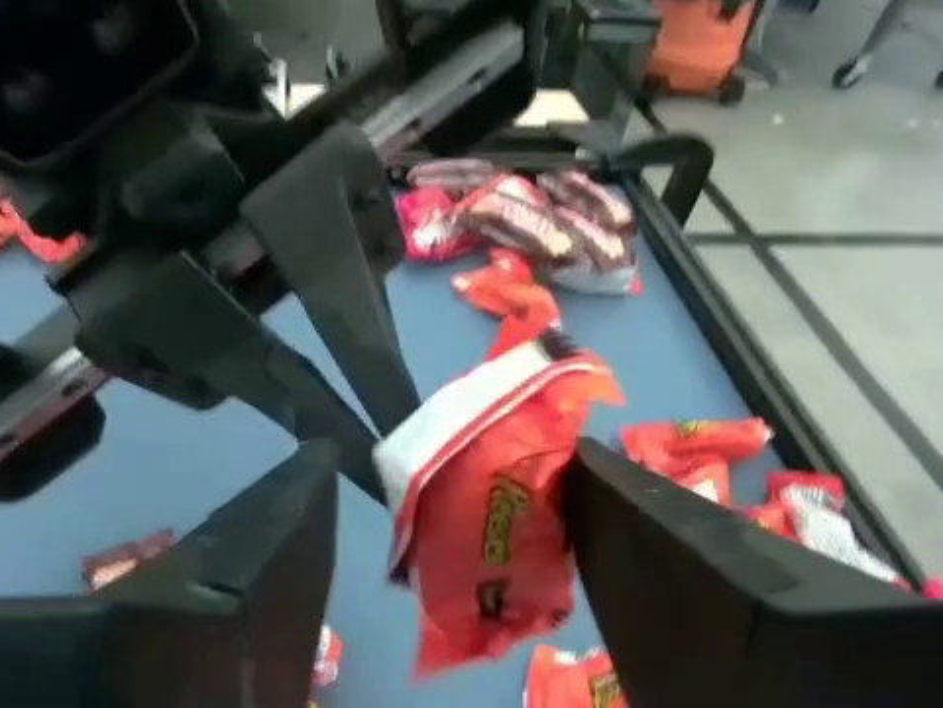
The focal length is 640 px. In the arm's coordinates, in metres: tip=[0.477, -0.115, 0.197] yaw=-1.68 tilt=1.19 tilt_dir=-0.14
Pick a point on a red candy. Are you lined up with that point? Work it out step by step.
Red candy: pixel (496, 494)
Spot straight below the gripper: (452, 466)
Offset right in the image ≈ 0.004 m
Offset up in the image ≈ -0.013 m
Image right, in the arm's axes = (cos(yaw), sin(yaw)) = (cos(-1.68), sin(-1.68)) = (-0.109, -0.994)
Image up, in the arm's axes = (-sin(yaw), cos(yaw)) = (0.994, -0.109)
Move = offset right * image right + offset up * image up = 0.004 * (-0.109, -0.994) + (-0.013) * (0.994, -0.109) = (-0.013, -0.003) m
Target = tip + move = (0.477, -0.115) + (-0.013, -0.003) = (0.464, -0.118) m
Distance to move = sqrt((-0.013)^2 + (-0.003)^2) = 0.013 m
Lined up (within 0.02 m)? 0.013 < 0.02, so yes
